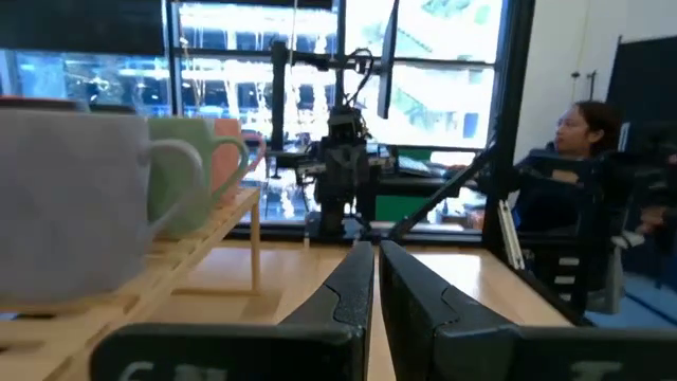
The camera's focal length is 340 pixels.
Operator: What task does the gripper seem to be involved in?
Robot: It seems to be handling mugs on or around a rack, though it isn't holding one now.
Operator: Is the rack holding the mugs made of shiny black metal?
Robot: No, the rack is light-coloured and looks like wood.
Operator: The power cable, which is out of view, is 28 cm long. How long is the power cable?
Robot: 28 cm
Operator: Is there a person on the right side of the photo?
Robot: Yes, a person with dark hair is on the right.
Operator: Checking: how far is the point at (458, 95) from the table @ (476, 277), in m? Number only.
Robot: 3.32
